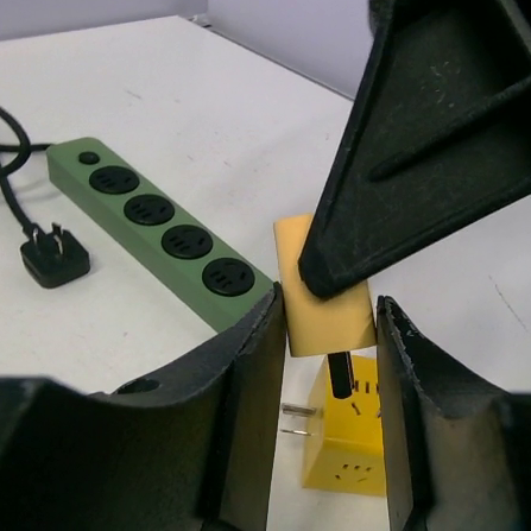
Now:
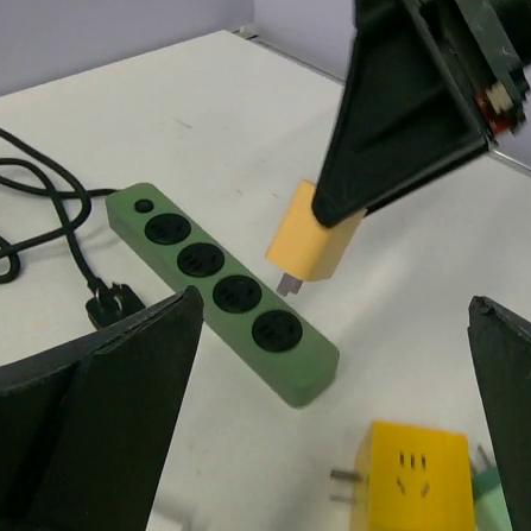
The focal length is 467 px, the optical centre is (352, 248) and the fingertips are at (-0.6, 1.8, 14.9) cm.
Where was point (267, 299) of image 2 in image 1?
[219, 249]
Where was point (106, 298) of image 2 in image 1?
[44, 243]
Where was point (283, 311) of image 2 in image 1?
[235, 260]
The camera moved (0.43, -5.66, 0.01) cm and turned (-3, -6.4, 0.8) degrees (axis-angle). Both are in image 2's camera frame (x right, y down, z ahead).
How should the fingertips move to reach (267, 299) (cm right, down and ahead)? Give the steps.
Same point in image 1: (219, 249)
Lens distortion: small
Without the rotation = (219, 249) rotated by (3, 6.4, -0.8) degrees = (274, 226)
Parallax in y = 226 - 299 = -73 px
Pixels from centre = 226 - 248 = -22 px
Depth = (focal length * move down - pixels from centre * move ahead) / parallax = (467 * (-5.66) - (-22) * 0.01) / (-73) = (-2643.22 - (-0.22)) / (-73) = -2643 / (-73) = 36.2 cm
Right of the camera = (x - centre x) * depth / focal length = (267 - 352) * 36.2 / 467 = -6.6 cm
Down from the camera = (y - centre y) * depth / focal length = (299 - 248) * 36.2 / 467 = 4.0 cm
From the fingertips = (right, down, depth) - fingertips = (-6.6, 4.0, 36.2) - (-0.6, 1.8, 14.9) = (-6.0, 2.2, 21.3) cm
If I closed now, would that point be between the fingertips? no
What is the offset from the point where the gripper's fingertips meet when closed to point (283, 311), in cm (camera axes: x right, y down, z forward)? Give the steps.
Same point in image 1: (235, 260)
Lens distortion: small
Without the rotation = (235, 260) rotated by (3, 6.4, -0.8) degrees = (289, 237)
Parallax in y = 237 - 311 = -74 px
Pixels from centre = 237 - 248 = -11 px
Depth = (focal length * move down - pixels from centre * move ahead) / parallax = (467 * (-5.66) - (-11) * 0.01) / (-74) = (-2643.22 - (-0.11)) / (-74) = -2643.11 / (-74) = 35.7 cm
Right of the camera = (x - centre x) * depth / focal length = (283 - 352) * 35.7 / 467 = -5.3 cm
Down from the camera = (y - centre y) * depth / focal length = (311 - 248) * 35.7 / 467 = 4.8 cm
From the fingertips = (right, down, depth) - fingertips = (-5.3, 4.8, 35.7) - (-0.6, 1.8, 14.9) = (-4.7, 3.0, 20.8) cm
If I closed now, would that point be between the fingertips? no
